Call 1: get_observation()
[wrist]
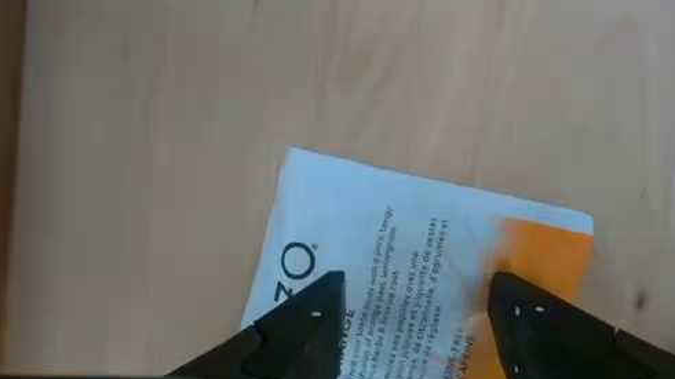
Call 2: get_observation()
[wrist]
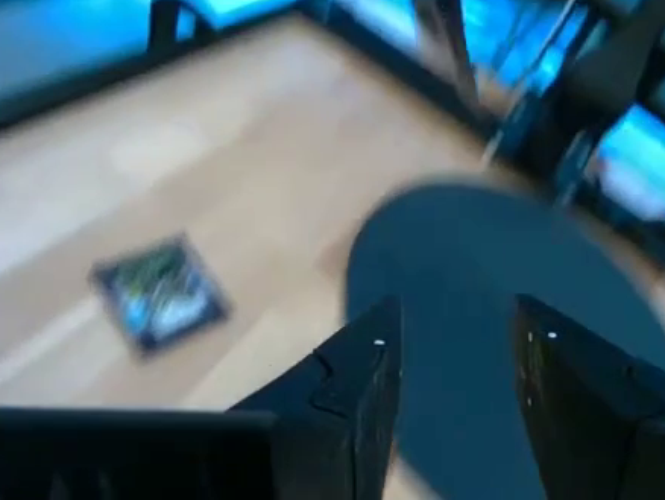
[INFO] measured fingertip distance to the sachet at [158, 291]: 29.4 centimeters
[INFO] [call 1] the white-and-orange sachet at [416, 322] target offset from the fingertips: left by 0.1 centimeters, then down by 0.3 centimeters, then back by 0.7 centimeters
